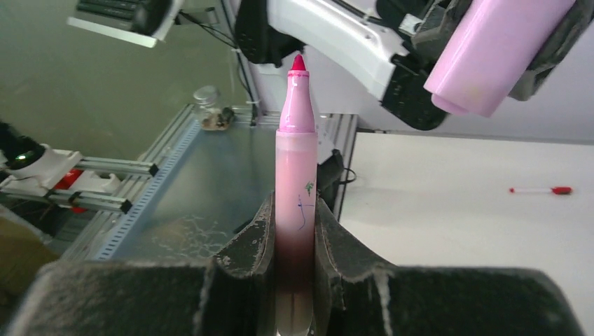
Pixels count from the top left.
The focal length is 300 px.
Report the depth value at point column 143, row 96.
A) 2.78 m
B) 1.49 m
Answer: B)
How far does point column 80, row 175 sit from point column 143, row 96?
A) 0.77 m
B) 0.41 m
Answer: A)
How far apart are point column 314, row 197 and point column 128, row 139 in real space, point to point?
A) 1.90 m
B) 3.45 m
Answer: A)
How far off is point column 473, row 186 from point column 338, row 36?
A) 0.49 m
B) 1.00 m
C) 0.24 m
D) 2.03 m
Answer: A)
